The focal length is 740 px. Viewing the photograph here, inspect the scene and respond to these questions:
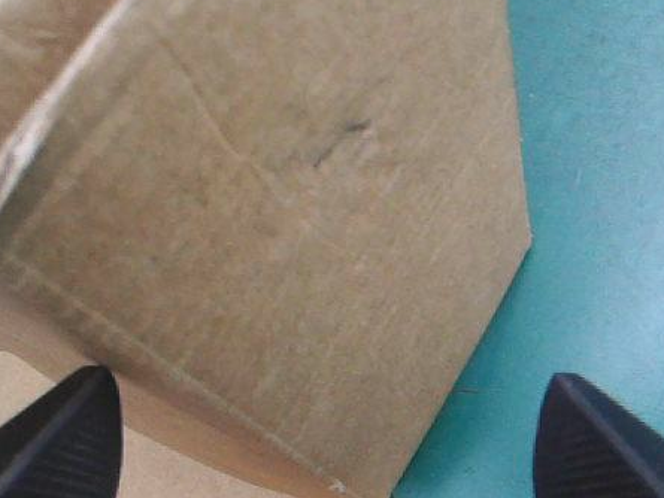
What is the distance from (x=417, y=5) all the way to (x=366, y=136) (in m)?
0.023

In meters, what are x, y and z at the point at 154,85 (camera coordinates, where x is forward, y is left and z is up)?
(0.088, 0.021, 0.020)

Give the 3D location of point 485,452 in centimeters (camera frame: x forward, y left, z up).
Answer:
(24.2, -4.9, -6.6)

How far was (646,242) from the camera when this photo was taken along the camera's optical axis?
0.235 m

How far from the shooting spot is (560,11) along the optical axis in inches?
10.30

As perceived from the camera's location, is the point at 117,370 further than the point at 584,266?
No

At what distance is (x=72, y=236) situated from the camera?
8.8cm

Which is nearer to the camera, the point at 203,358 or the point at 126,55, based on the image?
the point at 126,55

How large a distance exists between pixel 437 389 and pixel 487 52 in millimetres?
118

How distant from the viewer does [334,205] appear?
131 mm

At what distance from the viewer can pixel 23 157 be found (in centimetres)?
7.9

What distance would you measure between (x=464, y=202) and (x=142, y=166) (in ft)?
0.337

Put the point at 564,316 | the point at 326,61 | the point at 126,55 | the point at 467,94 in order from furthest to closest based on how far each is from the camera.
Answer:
1. the point at 564,316
2. the point at 467,94
3. the point at 326,61
4. the point at 126,55

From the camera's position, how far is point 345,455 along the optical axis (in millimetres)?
192

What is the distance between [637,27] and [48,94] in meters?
0.224

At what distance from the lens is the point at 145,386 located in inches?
5.11

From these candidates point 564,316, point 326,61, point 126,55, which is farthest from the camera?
point 564,316

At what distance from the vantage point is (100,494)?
113mm

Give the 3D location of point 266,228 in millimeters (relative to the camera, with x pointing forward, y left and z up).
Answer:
(118, 11, 3)

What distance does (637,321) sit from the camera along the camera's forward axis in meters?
0.231

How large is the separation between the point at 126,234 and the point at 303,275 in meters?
0.045

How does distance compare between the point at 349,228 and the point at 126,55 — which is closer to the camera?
the point at 126,55

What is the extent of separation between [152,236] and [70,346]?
30 mm
